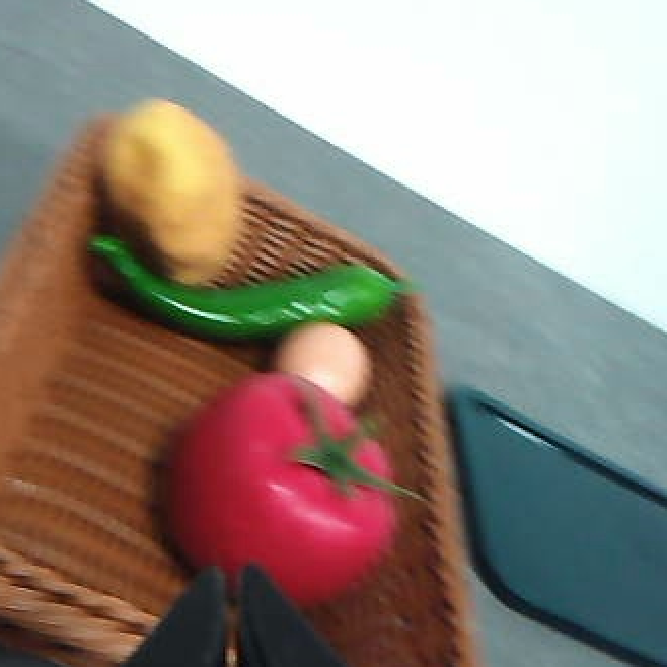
the tomato camera depth (cm): 30
greater camera distance (the wicker basket, the green pepper): green pepper
dist the green pepper at (248,305) to the tomato at (278,485) (cm): 15
depth reading for the orange-yellow fruit (cm): 38
true width of the orange-yellow fruit (cm): 8
point-to-point distance the wicker basket at (5,473)–the orange-yellow fruit at (171,187) (cm): 14
